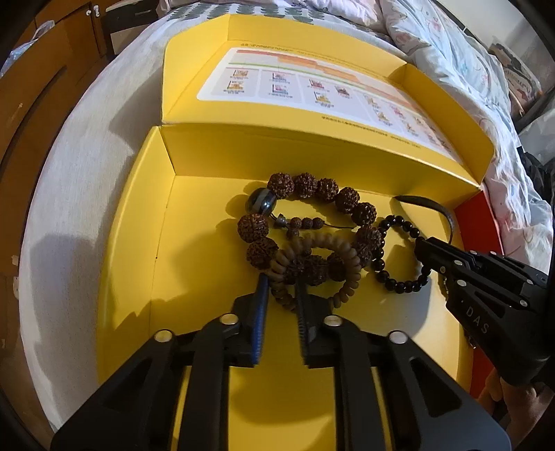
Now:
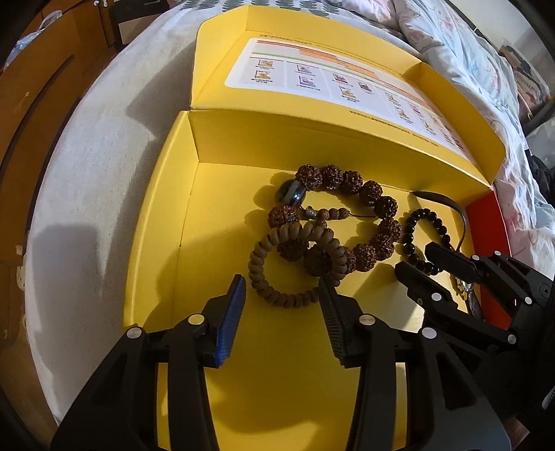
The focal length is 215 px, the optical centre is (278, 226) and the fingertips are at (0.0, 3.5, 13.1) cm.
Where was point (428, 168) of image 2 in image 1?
[410, 170]
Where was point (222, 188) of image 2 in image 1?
[196, 200]
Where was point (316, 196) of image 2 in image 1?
[289, 205]
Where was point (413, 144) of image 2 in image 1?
[391, 147]
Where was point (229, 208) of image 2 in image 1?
[202, 218]
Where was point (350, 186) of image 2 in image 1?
[324, 193]
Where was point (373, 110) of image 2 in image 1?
[349, 114]
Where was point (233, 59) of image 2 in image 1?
[210, 71]
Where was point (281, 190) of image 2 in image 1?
[251, 198]
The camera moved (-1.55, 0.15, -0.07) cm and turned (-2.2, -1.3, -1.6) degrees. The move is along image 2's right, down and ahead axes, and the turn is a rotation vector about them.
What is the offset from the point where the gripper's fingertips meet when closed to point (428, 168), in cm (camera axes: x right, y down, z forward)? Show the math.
In image 1: (410, 170)
Lens distortion: too large to triangulate
Depth ≈ 15.2 cm
Right of the camera ≈ 13.4 cm
Down from the camera ≈ -5.2 cm
Offset = (right, down, depth) − fingertips = (13.4, -5.2, 15.2) − (0.0, 3.5, 13.1) = (13.4, -8.7, 2.1) cm
Is that point where the fingertips would close? no
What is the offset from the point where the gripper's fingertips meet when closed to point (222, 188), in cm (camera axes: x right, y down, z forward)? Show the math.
In image 1: (196, 200)
Lens distortion: too large to triangulate
Depth ≈ 15.4 cm
Right of the camera ≈ -4.2 cm
Down from the camera ≈ -2.8 cm
Offset = (right, down, depth) − fingertips = (-4.2, -2.8, 15.4) − (0.0, 3.5, 13.1) = (-4.2, -6.3, 2.3) cm
Is that point where the fingertips would close? no
